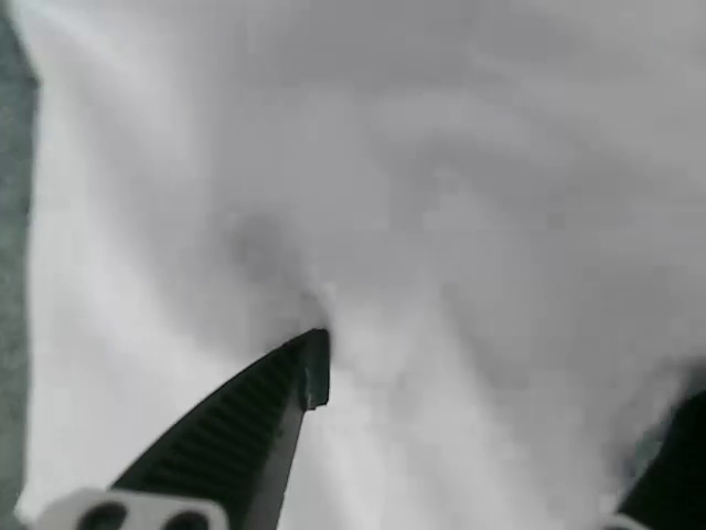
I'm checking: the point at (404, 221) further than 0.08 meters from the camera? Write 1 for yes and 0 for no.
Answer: 1
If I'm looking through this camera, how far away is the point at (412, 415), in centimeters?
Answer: 14.3 centimeters
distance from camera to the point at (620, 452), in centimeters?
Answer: 13.6 centimeters
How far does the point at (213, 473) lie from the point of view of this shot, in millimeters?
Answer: 85 millimeters
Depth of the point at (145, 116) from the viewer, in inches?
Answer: 4.7 inches
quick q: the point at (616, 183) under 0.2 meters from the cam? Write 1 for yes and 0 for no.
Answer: 1
